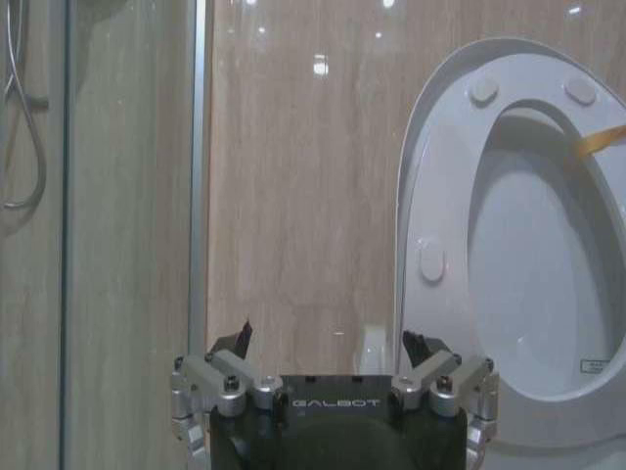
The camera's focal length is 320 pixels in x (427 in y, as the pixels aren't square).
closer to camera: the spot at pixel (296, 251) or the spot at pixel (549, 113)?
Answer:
The spot at pixel (549, 113), I think.
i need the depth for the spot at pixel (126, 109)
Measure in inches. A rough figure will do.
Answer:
Maybe 30in.
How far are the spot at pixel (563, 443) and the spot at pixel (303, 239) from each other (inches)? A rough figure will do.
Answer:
~21in
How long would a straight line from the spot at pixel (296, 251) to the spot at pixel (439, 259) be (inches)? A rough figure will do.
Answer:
17in or so.
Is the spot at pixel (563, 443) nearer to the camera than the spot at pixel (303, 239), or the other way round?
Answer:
That would be the spot at pixel (563, 443).
